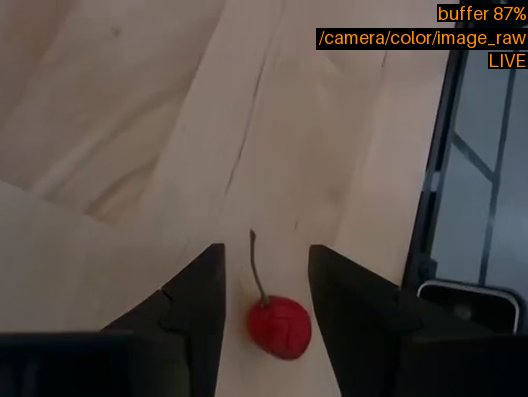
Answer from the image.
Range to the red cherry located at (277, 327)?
Approximately 14.0 cm.

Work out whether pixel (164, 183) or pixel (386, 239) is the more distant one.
Pixel (386, 239).

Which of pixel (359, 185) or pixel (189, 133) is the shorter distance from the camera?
Pixel (189, 133).

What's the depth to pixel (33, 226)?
Approximately 10.5 cm.

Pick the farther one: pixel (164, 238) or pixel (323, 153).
Pixel (323, 153).

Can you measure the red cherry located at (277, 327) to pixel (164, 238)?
Approximately 5.6 cm.

